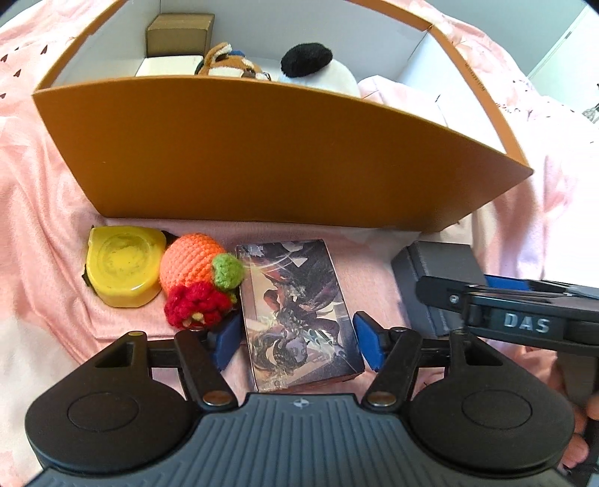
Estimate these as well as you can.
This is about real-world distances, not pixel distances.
Straight-line distance, pixel x=269, y=325 to pixel x=261, y=92? A rough figure will do.
11 cm
6 cm — is pixel x=269, y=325 closer than that to the camera?
nope
Could you work out the distance between pixel x=194, y=114 and pixel x=406, y=345? A rough figure will do.
12 cm
So how far away from us is pixel x=194, y=114 in this picture? A rough figure will do.
10 cm
Check whether pixel x=324, y=14 lies at a greater depth than pixel x=198, y=268.
yep
What's the spatial distance between pixel x=324, y=14 and pixel x=370, y=302? A rough figure will do.
28 cm
How far does pixel x=370, y=302 lie from the point of view of this shot? A rough figure will do.
19 cm
